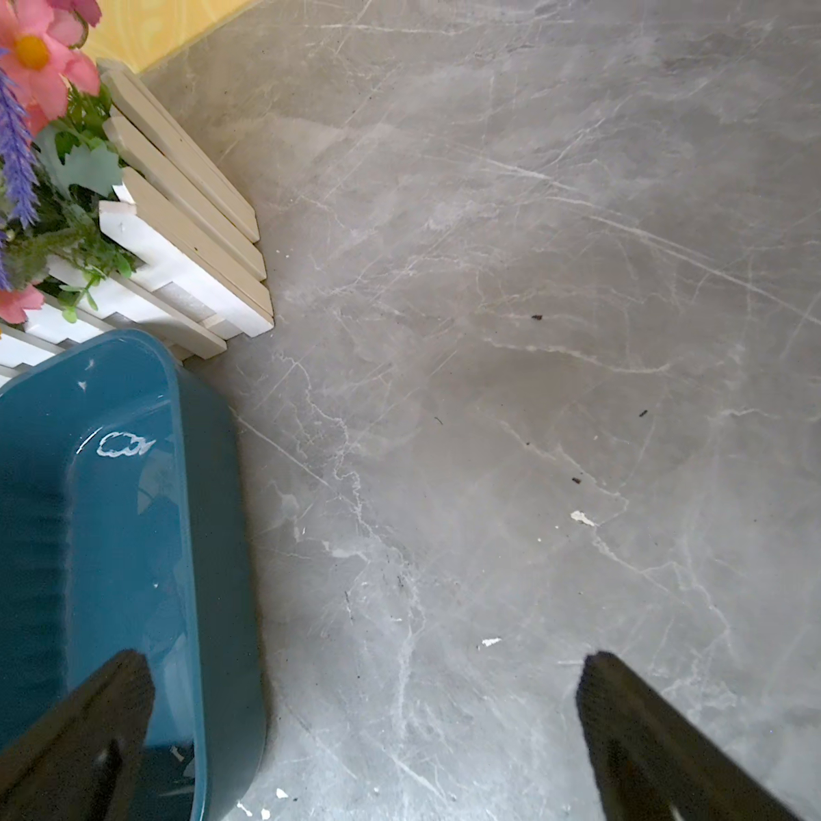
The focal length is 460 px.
the dark teal storage box at (x=98, y=549) L/R of the jaws = Left
approach-axis distance from the gripper tips to the dark teal storage box at (x=98, y=549) = 17 cm
